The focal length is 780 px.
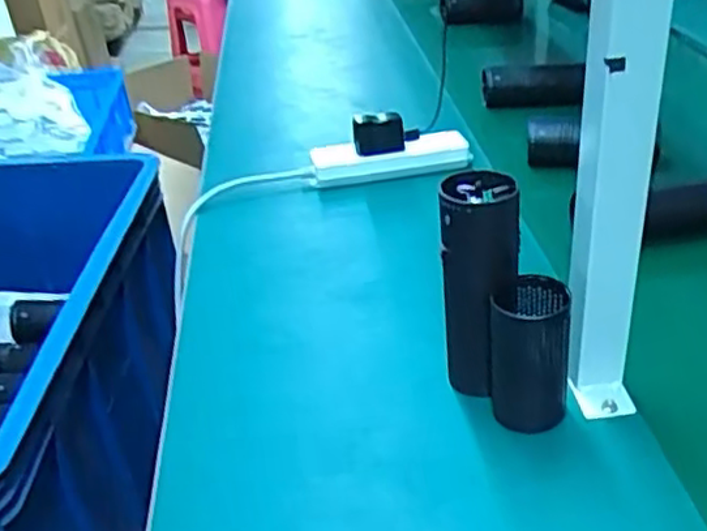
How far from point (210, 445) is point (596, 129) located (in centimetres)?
35.9

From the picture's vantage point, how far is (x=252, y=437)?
59.7cm

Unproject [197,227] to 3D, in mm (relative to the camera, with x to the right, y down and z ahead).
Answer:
(-162, -37, 904)

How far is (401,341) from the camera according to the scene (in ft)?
2.152

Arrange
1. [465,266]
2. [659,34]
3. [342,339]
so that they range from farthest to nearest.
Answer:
[342,339] > [465,266] > [659,34]

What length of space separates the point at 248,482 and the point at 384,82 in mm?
817

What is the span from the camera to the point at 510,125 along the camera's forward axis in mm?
1182

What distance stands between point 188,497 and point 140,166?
540 mm

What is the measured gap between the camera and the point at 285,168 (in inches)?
38.23

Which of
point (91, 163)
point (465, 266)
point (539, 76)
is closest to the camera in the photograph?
point (465, 266)

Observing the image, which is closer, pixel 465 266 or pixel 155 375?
pixel 465 266

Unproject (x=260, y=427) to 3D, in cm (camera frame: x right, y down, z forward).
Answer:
(-6.8, 12.3, 60.4)

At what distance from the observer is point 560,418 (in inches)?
21.89

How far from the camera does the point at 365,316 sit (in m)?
0.693

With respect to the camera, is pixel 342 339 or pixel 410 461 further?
pixel 342 339

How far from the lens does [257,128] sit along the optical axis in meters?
1.189

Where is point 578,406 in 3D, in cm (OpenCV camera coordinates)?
(16.5, 10.3, 55.2)

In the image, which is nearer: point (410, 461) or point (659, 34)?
point (659, 34)

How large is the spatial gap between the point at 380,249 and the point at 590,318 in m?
0.282

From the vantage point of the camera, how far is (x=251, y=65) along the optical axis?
53.42 inches

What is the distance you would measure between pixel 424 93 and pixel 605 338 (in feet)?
2.236

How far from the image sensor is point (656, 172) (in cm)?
93.7

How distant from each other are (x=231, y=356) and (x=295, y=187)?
0.297 meters
